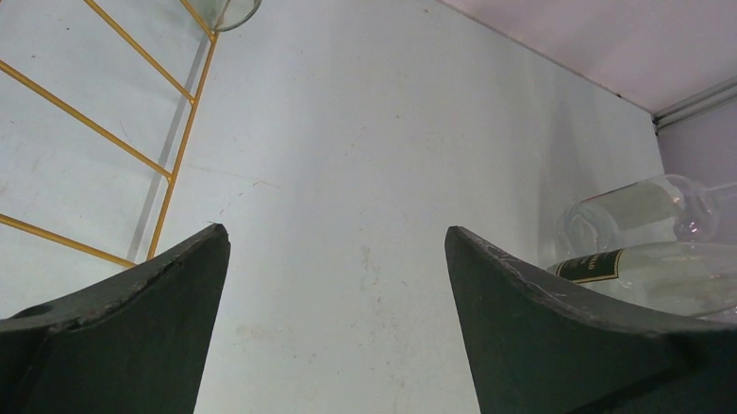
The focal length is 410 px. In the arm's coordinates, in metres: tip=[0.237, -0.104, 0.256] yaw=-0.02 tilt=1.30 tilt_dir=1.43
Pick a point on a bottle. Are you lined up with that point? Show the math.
Bottle: pixel (674, 277)
Going straight down, the gripper lands at: (221, 307)
Offset right in the image ≈ 0.408 m
Offset up in the image ≈ 0.029 m
Image right, in the arm's axes = (cos(yaw), sin(yaw)) = (cos(-0.02), sin(-0.02)) = (1.000, -0.020)
Image up, in the arm's axes = (-sin(yaw), cos(yaw)) = (0.020, 1.000)
Move = offset right × image right + offset up × image up = 0.408 × (1.000, -0.020) + 0.029 × (0.020, 1.000) = (0.409, 0.021) m
Goal = tip + move = (0.237, -0.104) + (0.409, 0.021) = (0.646, -0.083) m
Distance to move = √(0.409² + 0.021²) = 0.410 m
Lined up (within 0.02 m)? 0.410 ≥ 0.02, so no
